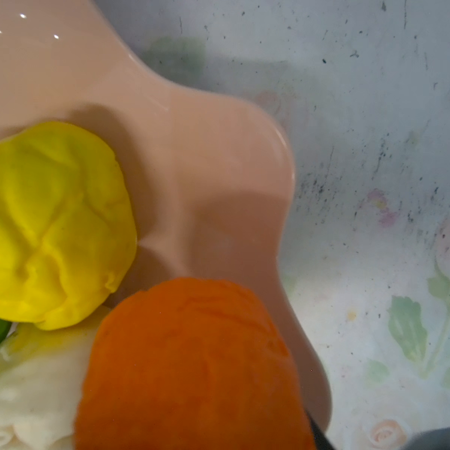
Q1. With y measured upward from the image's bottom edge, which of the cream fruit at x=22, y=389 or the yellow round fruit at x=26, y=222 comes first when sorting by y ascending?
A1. The cream fruit.

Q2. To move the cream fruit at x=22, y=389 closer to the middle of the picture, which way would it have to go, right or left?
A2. Right.

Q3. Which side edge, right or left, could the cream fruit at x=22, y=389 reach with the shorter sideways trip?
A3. Left.

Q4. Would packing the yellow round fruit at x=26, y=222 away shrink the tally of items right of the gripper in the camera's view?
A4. No.

